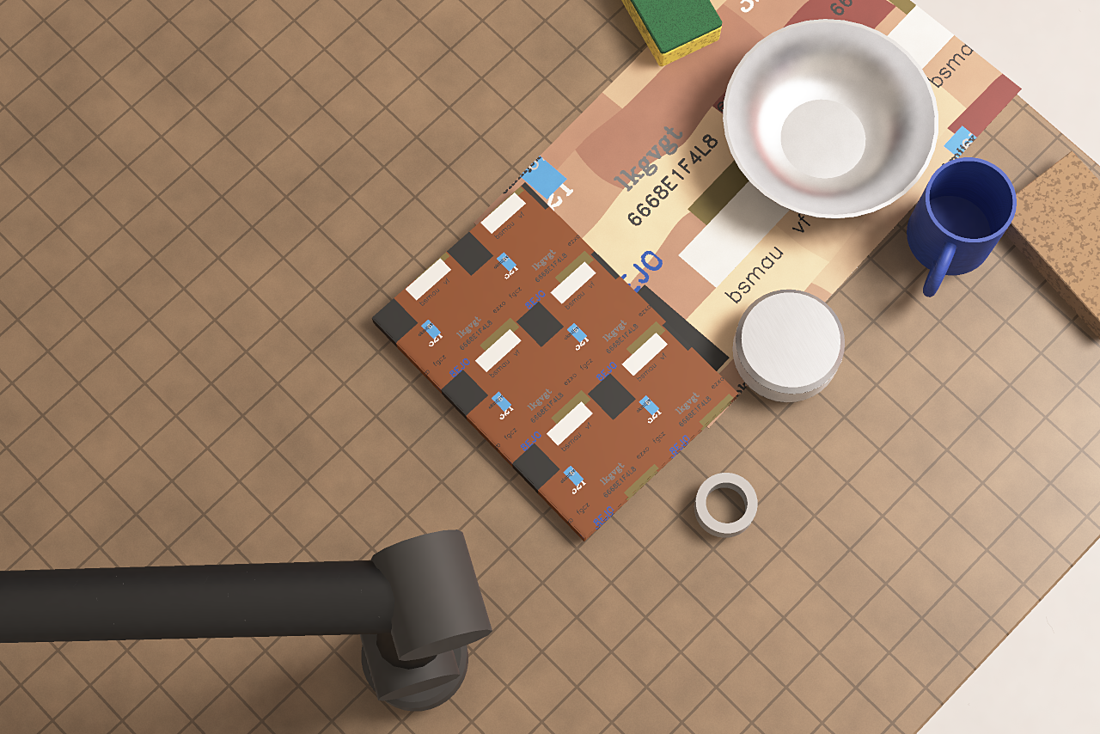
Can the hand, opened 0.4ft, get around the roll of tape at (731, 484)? yes
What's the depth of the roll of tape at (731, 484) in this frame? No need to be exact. 5ft
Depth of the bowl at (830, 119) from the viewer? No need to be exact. 5ft
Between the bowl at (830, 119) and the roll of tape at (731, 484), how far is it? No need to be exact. 1ft
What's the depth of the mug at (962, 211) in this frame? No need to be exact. 5ft
